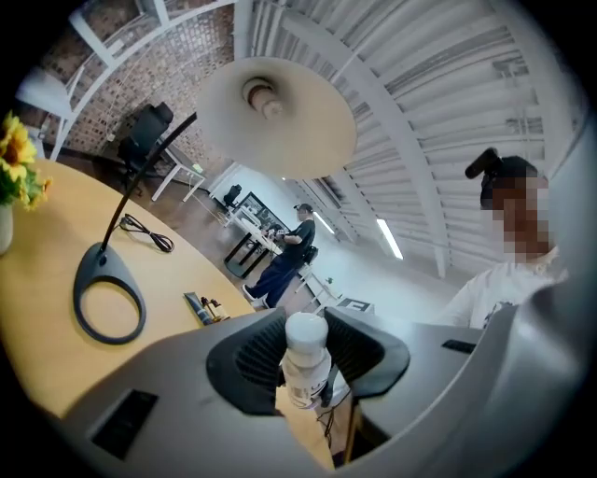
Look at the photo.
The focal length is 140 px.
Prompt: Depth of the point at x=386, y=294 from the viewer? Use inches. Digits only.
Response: 134.1

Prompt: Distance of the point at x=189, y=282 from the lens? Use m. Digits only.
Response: 0.360

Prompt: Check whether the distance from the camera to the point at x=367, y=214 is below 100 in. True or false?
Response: False.

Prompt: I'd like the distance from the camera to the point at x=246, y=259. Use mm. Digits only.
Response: 2693

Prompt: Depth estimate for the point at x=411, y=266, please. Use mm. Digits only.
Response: 3266

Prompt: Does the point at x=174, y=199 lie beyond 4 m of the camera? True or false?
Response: False.

